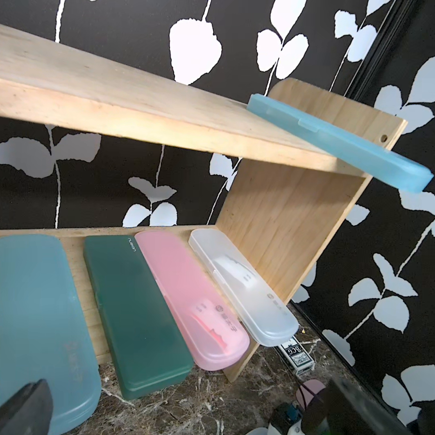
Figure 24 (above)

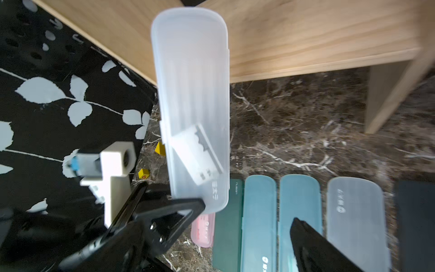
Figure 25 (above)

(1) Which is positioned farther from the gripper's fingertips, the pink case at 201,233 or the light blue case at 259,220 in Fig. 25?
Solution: pink case
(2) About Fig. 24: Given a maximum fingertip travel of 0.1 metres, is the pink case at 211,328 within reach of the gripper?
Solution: No.
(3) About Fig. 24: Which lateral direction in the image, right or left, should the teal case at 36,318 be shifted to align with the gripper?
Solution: right
